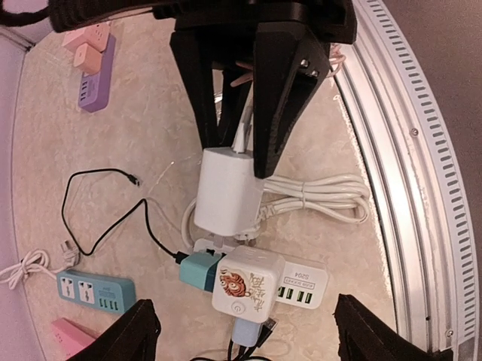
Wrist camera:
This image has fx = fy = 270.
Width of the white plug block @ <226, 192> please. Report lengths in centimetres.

3.5

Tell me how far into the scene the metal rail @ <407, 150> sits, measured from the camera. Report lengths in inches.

11.2

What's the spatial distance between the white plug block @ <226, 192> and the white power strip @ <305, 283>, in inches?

7.6

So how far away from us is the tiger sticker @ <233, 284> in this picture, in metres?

0.230

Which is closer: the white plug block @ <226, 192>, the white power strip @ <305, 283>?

white plug block

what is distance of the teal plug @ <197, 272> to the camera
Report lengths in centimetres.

25.8

